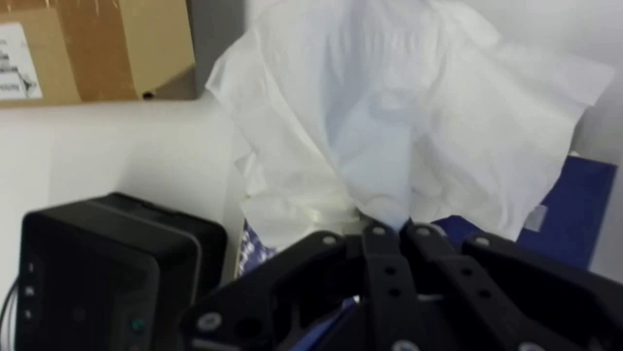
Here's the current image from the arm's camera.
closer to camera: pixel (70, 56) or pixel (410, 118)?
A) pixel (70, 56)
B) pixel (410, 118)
B) pixel (410, 118)
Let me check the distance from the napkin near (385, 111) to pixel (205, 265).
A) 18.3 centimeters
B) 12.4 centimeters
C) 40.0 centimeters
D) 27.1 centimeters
A) 18.3 centimeters
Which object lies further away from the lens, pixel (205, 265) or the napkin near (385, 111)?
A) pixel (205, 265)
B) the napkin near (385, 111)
A) pixel (205, 265)
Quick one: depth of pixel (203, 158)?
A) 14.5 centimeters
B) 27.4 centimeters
B) 27.4 centimeters
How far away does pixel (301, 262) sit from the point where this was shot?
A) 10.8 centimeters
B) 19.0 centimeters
A) 10.8 centimeters
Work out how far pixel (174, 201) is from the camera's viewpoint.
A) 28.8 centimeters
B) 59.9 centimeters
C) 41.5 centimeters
A) 28.8 centimeters
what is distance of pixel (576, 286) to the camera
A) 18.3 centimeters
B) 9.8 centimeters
B) 9.8 centimeters
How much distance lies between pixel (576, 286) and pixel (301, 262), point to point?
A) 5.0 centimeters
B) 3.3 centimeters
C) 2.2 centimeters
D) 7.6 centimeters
D) 7.6 centimeters
